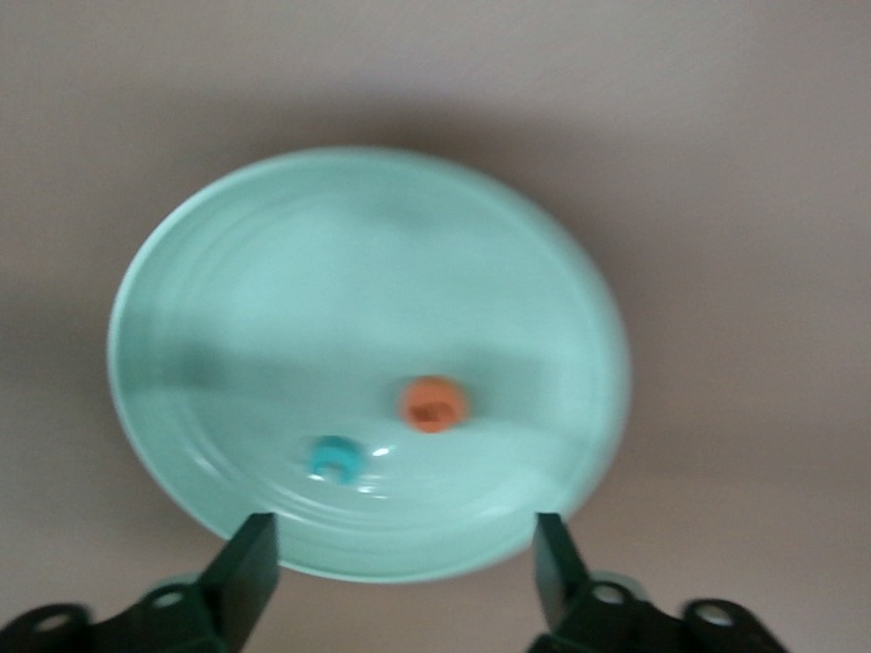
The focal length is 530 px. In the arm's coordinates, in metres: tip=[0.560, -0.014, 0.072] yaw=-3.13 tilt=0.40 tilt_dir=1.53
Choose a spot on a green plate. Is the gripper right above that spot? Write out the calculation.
Green plate: pixel (324, 278)
Spot straight below the gripper: (417, 405)
Offset right in the picture ~ -0.034 m
Offset up in the picture ~ 0.055 m
Picture right, in the arm's axes = (cos(yaw), sin(yaw)) = (cos(-3.13), sin(-3.13)) = (-1.000, -0.012)
Picture up, in the arm's axes = (-sin(yaw), cos(yaw)) = (0.012, -1.000)
Move = offset right * picture right + offset up * picture up = -0.034 * (-1.000, -0.012) + 0.055 * (0.012, -1.000) = (0.035, -0.055) m
Goal = tip + move = (0.560, -0.014) + (0.035, -0.055) = (0.595, -0.069) m
Length of the move = sqrt(0.035**2 + (-0.055)**2) = 0.065 m
Lined up (within 0.02 m)? 0.065 >= 0.02, so no
